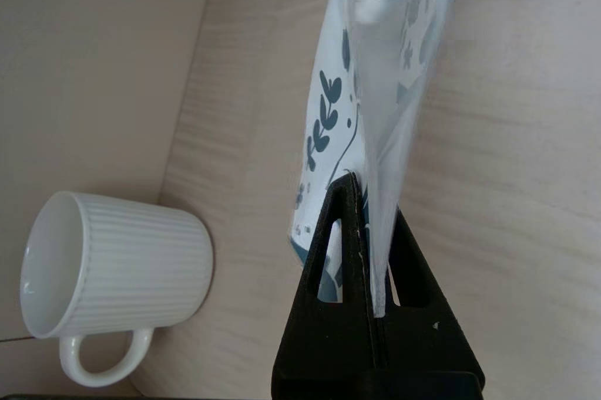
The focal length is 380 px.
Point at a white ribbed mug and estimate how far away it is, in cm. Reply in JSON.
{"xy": [118, 257], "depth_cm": 24.2}
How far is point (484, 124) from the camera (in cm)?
19.6
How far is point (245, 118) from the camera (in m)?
0.296
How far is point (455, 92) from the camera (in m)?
0.207
